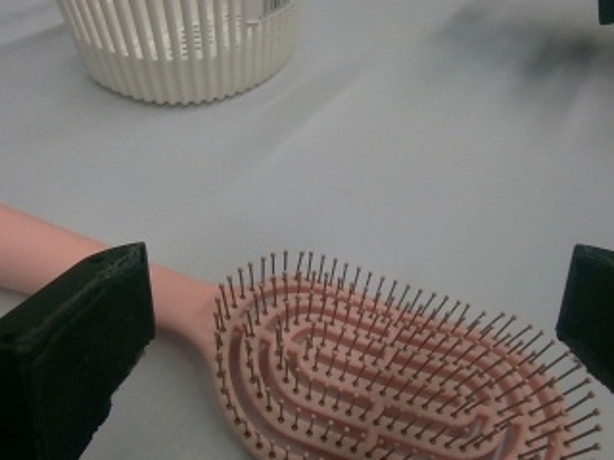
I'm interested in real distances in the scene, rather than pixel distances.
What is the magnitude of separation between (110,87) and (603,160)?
309 mm

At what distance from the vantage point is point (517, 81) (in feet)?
1.016

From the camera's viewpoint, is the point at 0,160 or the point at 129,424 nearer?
the point at 129,424

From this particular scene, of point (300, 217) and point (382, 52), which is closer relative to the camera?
point (300, 217)

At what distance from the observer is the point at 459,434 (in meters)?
0.140

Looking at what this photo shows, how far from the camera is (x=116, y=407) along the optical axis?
0.481 feet

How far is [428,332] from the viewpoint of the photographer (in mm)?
162

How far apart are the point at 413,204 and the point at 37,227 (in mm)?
170

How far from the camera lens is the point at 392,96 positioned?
0.280 m

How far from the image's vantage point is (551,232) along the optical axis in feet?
0.710

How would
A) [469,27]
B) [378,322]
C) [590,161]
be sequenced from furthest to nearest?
1. [469,27]
2. [590,161]
3. [378,322]

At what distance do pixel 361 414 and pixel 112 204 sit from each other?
14.9 centimetres

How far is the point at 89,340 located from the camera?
0.221ft

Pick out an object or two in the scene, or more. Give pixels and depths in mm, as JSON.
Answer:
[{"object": "hairbrush", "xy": [373, 365], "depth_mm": 148}, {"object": "basket", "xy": [181, 48], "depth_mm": 224}]

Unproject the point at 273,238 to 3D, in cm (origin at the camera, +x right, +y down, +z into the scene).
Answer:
(-1.6, 0.4, 19.8)

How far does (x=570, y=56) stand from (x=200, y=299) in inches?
14.50

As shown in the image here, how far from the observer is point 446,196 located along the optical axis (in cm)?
22.6

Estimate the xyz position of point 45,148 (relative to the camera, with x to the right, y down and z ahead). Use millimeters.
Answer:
(-138, -43, 222)
